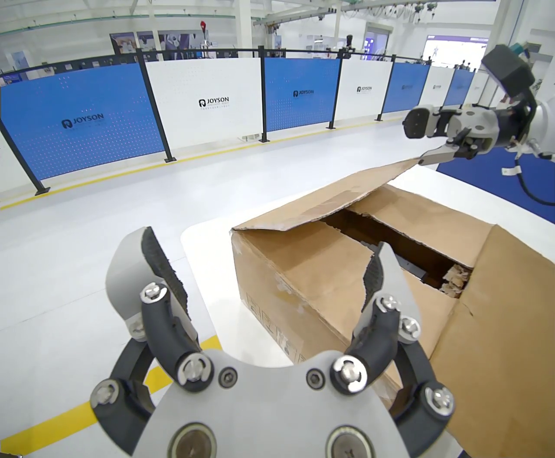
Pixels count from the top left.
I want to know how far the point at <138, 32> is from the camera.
404.1 cm

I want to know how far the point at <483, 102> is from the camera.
540.0 cm

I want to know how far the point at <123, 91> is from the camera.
207.3 cm

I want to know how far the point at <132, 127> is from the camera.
227.5 cm

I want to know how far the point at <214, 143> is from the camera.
294.2 cm

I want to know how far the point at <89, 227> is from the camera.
161.5 cm

